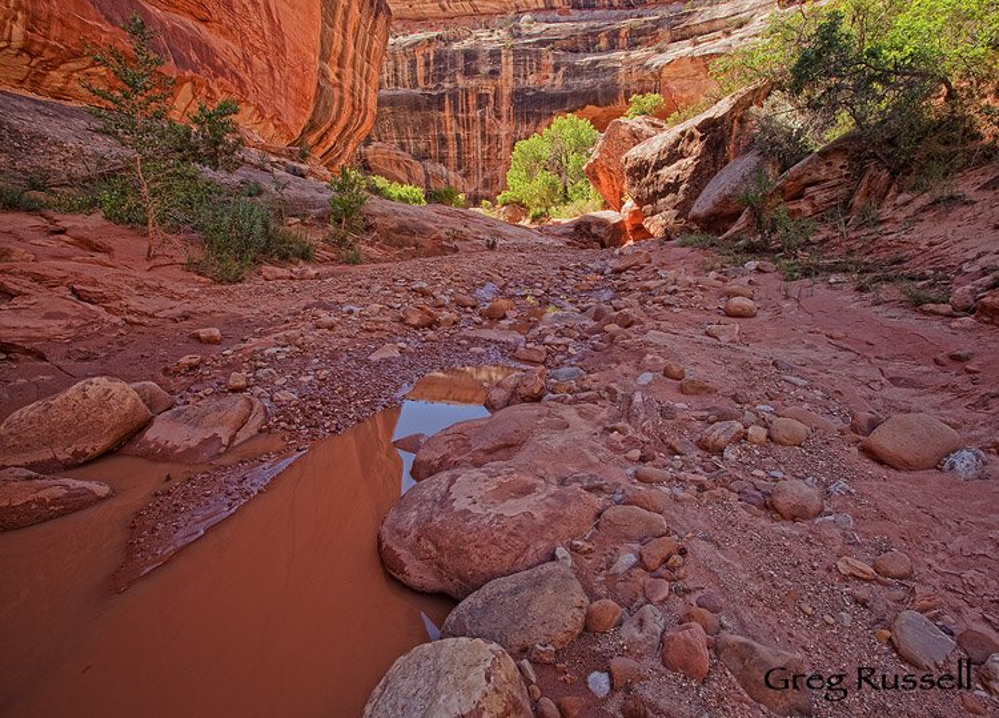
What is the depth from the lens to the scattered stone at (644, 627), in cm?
124.7
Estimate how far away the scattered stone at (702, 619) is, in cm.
125.0
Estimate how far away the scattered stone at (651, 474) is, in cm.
192.2
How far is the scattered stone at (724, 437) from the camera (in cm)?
211.5
